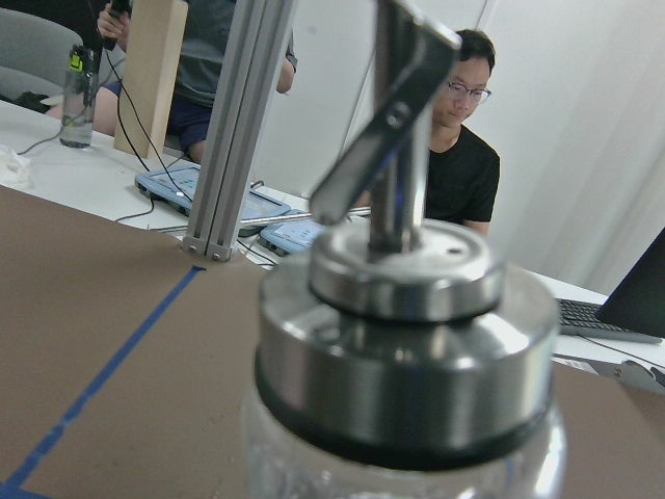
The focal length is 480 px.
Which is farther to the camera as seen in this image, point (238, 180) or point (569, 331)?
point (569, 331)

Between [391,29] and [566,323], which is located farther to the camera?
[566,323]

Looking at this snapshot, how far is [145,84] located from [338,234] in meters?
1.147

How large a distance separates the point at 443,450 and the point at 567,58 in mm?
2559

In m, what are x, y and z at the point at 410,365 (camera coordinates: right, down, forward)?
(0.029, 0.045, 0.183)

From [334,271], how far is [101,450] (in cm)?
25.6

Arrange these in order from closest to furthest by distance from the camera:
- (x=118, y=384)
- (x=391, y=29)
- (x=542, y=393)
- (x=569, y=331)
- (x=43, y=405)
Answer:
1. (x=391, y=29)
2. (x=542, y=393)
3. (x=43, y=405)
4. (x=118, y=384)
5. (x=569, y=331)

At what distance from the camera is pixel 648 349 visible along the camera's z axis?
1.102 meters

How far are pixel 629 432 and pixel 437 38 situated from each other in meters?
0.596

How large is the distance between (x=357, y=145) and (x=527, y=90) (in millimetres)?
2465

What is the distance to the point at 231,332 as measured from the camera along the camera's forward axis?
520 millimetres

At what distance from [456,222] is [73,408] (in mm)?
1374

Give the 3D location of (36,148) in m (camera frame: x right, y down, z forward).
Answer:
(-0.674, -0.227, 1.088)

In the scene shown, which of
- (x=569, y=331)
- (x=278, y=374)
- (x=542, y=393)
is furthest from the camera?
(x=569, y=331)

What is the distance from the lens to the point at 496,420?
20.2 centimetres

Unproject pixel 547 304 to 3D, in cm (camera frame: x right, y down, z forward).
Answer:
(12.1, 3.2, 27.2)

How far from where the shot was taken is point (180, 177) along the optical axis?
1.116 metres

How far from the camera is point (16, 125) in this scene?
118.5 centimetres

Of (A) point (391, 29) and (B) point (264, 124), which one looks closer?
(A) point (391, 29)

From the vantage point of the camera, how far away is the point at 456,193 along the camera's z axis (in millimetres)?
1539

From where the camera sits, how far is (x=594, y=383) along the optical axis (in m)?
0.665

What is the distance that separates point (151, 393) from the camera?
0.409 m

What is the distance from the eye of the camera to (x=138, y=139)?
1238mm
